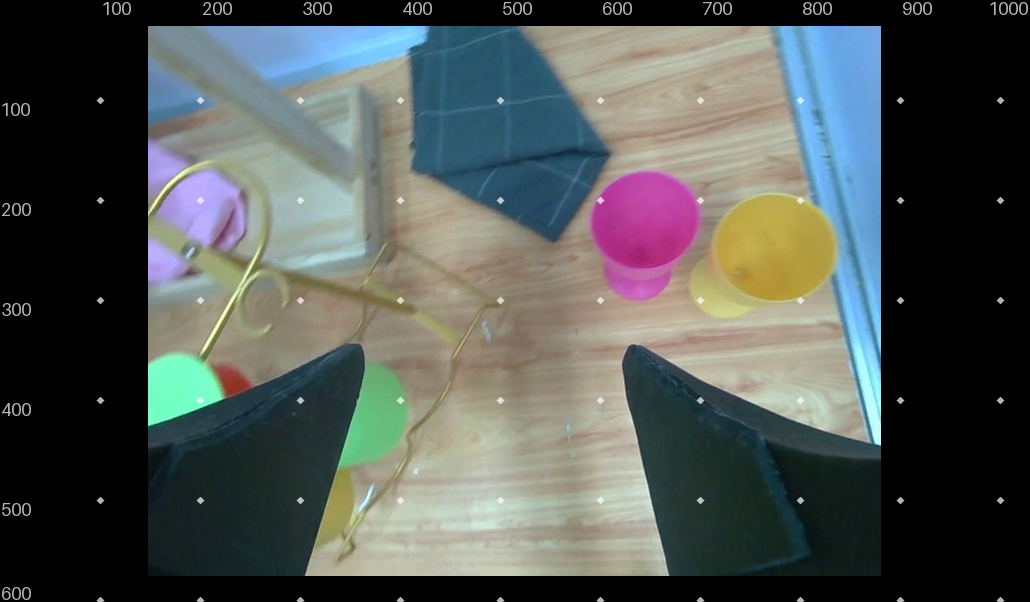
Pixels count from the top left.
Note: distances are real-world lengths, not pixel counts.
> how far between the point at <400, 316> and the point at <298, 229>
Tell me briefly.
~20.5 cm
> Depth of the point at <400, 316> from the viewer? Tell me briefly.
56.8 cm.
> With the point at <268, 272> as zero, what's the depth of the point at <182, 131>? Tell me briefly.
The point at <182, 131> is 48.6 cm farther back.
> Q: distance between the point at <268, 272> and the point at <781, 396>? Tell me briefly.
They're about 47.5 cm apart.
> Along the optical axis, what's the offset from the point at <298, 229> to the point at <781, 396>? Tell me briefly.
Estimated -16.9 cm.
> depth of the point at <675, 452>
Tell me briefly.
10.6 cm or so.
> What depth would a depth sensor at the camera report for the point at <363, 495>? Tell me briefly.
It's roughly 54.0 cm from the lens.
